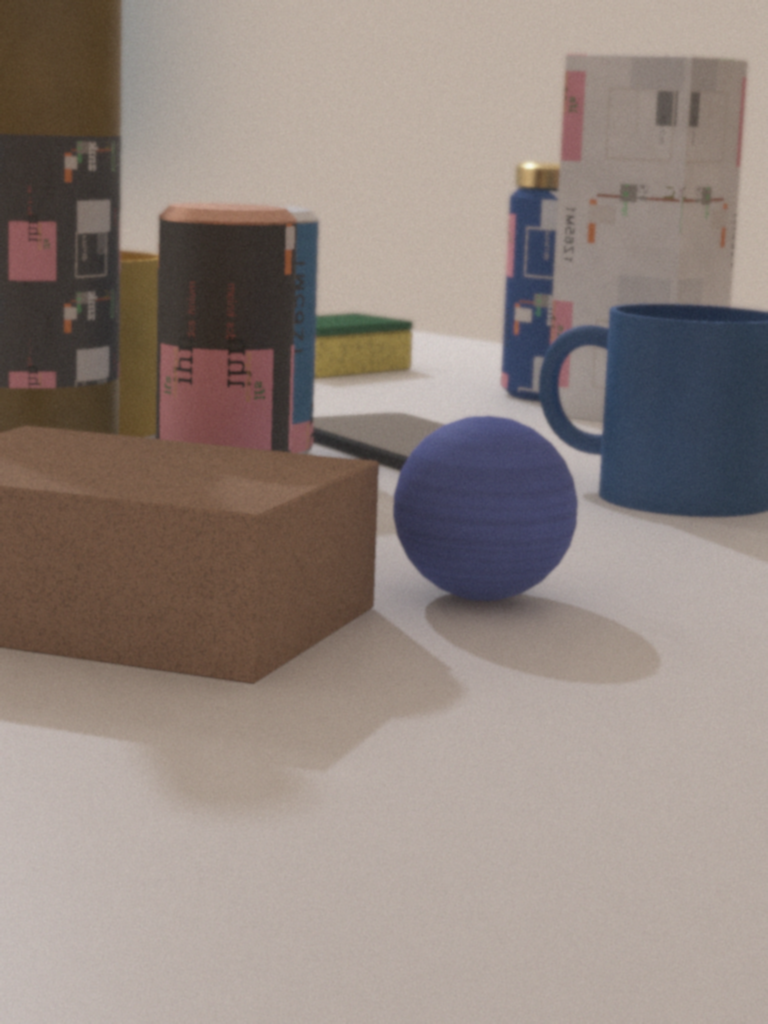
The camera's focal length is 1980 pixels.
From the viewpoint of this shot, is the point at (x=89, y=194) under 50 centimeters away? Answer yes or no. Answer: no
From the viewpoint of this shot, is the can at (x=226, y=325) under 40 centimeters away? Answer yes or no. Answer: no
From the viewpoint of this shot, is the box at (x=180, y=551) under 50 centimeters away? Answer yes or no. Answer: no
From the viewpoint of this shot, is the point at (x=532, y=230) under 60 centimeters away? Answer yes or no. Answer: no
From the viewpoint of this shot, is the ball at (x=485, y=508) under 170 centimeters away? Answer yes or no. Answer: yes
From the viewpoint of this shot, is the point at (x=191, y=671) under 100 centimeters away? Answer yes or no. Answer: yes
